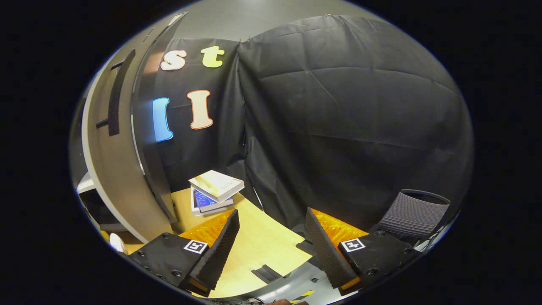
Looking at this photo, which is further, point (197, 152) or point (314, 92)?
point (197, 152)

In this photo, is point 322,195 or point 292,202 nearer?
point 322,195

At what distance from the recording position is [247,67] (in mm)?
757

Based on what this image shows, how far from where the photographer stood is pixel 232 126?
3.046 ft

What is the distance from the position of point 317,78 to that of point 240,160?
31.95 inches

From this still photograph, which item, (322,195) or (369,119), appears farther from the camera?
(322,195)

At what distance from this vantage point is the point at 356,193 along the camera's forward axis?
21.48 inches

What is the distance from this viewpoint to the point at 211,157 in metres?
0.886

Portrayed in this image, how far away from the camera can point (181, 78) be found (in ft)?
1.909

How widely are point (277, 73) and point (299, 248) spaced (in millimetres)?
936

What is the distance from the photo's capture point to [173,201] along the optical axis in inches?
23.01

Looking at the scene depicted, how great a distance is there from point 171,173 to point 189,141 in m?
0.255

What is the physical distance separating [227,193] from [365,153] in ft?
2.065

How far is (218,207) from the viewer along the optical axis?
54.2 centimetres

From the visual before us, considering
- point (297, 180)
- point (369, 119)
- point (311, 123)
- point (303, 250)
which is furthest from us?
point (297, 180)

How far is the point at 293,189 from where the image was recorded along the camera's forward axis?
0.819 meters

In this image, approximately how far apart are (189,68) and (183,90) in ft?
0.666

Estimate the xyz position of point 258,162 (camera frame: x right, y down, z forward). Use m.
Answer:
(-0.094, 0.052, 0.966)

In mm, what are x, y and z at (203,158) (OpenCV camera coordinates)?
(-466, 20, 834)

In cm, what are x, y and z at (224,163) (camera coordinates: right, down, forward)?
(-35.2, 6.8, 96.0)

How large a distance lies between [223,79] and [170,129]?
57.3 cm

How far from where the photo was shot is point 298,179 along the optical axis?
2.498ft

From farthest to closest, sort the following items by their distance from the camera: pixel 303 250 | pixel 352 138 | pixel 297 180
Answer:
pixel 297 180, pixel 352 138, pixel 303 250
